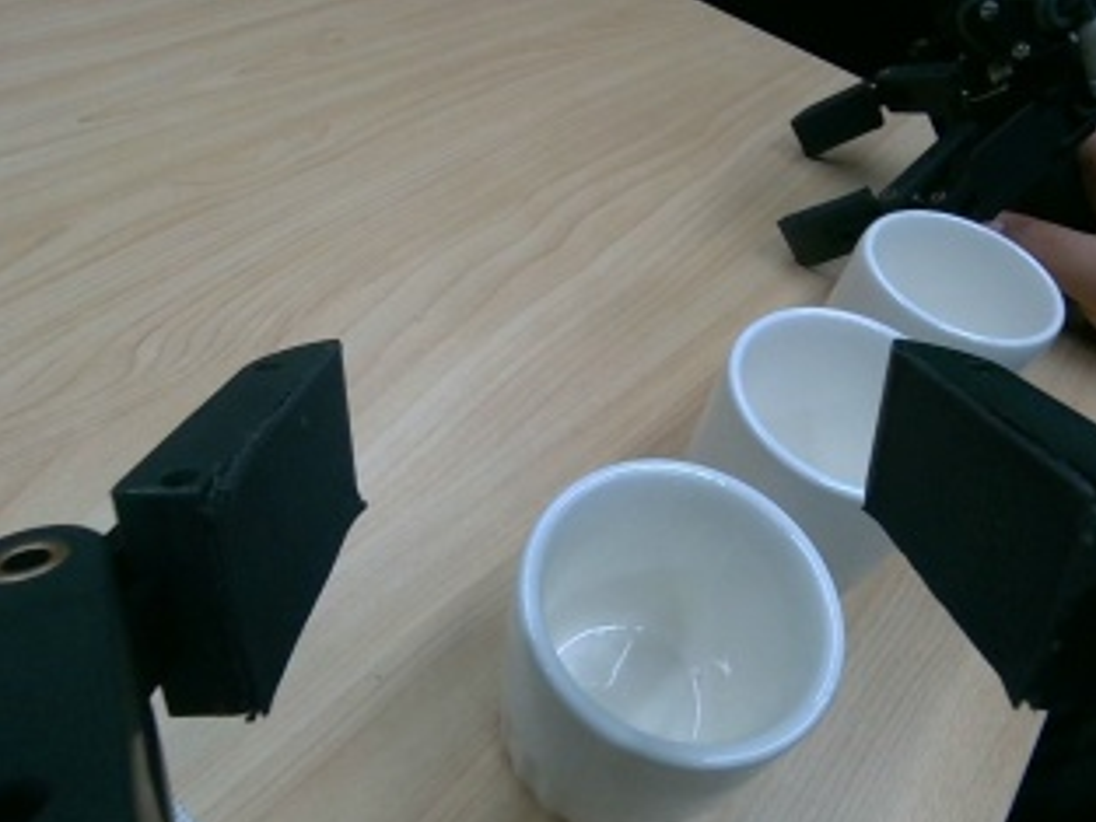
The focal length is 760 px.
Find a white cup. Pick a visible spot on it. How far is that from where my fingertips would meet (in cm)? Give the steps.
Where the fingertips would meet: at (601, 383), depth ~ 10.8 cm
White cup: at (940, 278), depth ~ 25.0 cm
Ahead = object depth - fingertip depth = 25.0 - 10.8 = 14.2 cm
Right of the fingertips ~ 11.8 cm
Down from the fingertips ~ -4.1 cm
Distance = sqrt(ahead**2 + right**2 + down**2) = sqrt(14.2**2 + 11.8**2 + (-4.1)**2) = 18.9 cm
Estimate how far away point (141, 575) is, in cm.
7.3
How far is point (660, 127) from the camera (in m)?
0.391
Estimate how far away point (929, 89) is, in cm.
33.3
